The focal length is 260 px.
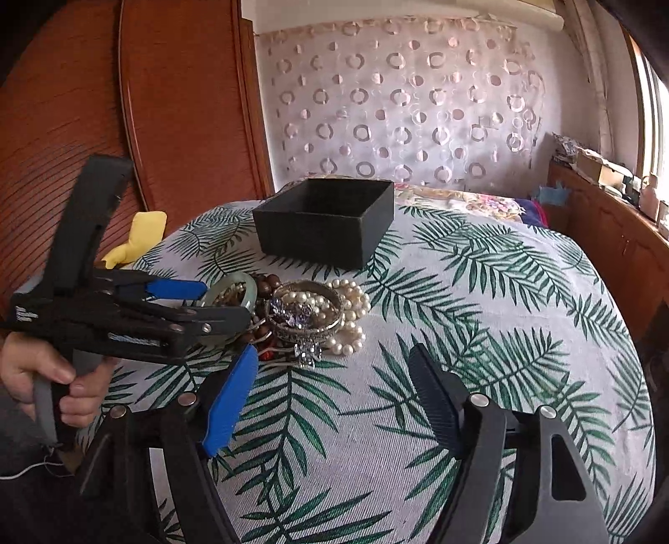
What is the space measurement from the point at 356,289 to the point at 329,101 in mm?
2141

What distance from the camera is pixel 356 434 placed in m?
0.13

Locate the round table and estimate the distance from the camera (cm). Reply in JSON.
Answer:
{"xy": [523, 318], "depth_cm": 17.5}

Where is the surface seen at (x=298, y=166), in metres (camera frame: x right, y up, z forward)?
(-0.317, 1.064, 2.192)

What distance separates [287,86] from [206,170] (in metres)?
1.42

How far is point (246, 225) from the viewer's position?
0.38 m

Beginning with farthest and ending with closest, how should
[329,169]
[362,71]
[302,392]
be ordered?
[329,169] → [362,71] → [302,392]

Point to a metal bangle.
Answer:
(310,331)

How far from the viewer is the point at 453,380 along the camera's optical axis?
89 mm

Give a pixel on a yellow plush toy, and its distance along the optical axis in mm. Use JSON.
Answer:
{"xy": [138, 234], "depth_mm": 521}

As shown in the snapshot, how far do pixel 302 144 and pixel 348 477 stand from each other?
93.31 inches

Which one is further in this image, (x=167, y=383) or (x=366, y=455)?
(x=167, y=383)

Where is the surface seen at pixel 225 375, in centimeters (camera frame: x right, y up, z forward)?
(-4.0, -3.4, 8.5)

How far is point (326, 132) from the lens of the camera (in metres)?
1.93

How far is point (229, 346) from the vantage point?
0.19 metres

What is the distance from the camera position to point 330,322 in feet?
0.59

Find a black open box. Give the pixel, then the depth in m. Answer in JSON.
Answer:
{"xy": [326, 234], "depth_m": 0.241}

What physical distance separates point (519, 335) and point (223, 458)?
0.23 metres

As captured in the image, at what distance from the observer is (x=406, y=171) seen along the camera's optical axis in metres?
1.92

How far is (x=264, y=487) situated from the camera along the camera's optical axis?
0.10 m

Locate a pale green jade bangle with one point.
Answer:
[250,289]
